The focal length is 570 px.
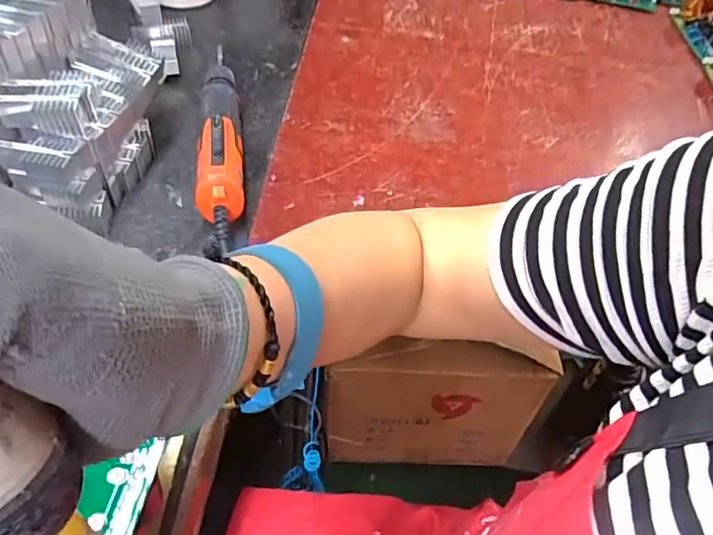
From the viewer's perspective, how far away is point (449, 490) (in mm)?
1149

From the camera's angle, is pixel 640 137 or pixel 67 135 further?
pixel 640 137

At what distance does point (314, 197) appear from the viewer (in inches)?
21.30

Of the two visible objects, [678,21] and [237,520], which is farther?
[678,21]

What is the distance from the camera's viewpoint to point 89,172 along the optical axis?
480 mm

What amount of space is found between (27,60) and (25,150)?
0.320ft

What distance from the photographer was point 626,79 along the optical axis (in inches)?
29.72

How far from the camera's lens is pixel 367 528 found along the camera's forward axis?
0.493 meters

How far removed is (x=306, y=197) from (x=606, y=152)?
33.8 centimetres

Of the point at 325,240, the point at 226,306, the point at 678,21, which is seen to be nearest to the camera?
the point at 226,306

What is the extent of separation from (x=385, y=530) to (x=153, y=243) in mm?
321

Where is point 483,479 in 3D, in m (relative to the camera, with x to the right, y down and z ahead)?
(0.256, 0.428, 1.149)

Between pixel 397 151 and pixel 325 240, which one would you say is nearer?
pixel 325 240

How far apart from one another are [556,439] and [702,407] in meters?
1.028

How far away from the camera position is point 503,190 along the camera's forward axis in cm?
59.2

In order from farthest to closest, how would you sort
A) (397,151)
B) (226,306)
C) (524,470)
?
1. (524,470)
2. (397,151)
3. (226,306)

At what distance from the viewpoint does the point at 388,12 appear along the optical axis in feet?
2.707

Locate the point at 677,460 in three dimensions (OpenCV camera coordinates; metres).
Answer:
(0.119, 0.072, 0.212)

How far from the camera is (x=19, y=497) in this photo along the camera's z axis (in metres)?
0.129

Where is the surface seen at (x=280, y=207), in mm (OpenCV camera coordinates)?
(-70, -55, 529)

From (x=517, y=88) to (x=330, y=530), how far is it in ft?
1.809

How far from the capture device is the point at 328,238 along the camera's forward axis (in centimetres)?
27.8

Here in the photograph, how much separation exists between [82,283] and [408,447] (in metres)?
0.958
